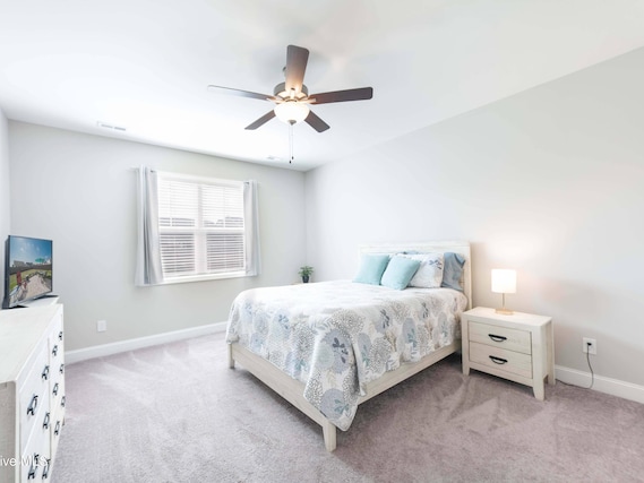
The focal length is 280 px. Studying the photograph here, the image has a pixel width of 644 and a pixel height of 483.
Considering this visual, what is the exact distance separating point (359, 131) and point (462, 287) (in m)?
2.14

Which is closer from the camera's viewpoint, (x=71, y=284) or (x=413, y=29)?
(x=413, y=29)

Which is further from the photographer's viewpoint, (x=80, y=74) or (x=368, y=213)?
(x=368, y=213)

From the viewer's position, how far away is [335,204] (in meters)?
4.65

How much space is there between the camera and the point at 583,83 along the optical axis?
7.96ft

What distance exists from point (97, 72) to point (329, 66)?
179 centimetres

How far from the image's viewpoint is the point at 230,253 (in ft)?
14.0

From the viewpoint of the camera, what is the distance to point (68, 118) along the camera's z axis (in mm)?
2716

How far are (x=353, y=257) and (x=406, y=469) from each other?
2993mm

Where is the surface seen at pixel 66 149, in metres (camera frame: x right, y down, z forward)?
(-2.88, -1.03, 2.97)

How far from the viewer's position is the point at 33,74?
80.2 inches

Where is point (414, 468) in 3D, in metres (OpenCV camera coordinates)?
(0.50, 1.24, 1.55)

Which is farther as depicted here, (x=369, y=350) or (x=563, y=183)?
(x=563, y=183)

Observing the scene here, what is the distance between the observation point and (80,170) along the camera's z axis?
306 cm

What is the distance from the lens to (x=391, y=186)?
3.86 m

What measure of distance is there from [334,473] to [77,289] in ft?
10.7

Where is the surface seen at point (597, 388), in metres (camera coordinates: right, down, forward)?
(2.21, 1.19, 2.39)

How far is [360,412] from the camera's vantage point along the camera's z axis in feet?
6.73

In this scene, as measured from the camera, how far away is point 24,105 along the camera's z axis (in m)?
2.46

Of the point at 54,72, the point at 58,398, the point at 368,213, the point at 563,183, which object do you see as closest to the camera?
the point at 58,398

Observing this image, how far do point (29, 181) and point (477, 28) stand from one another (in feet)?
13.9

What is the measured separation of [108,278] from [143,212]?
893mm

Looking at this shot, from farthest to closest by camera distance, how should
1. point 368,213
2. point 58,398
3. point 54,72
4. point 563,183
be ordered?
point 368,213 → point 563,183 → point 54,72 → point 58,398
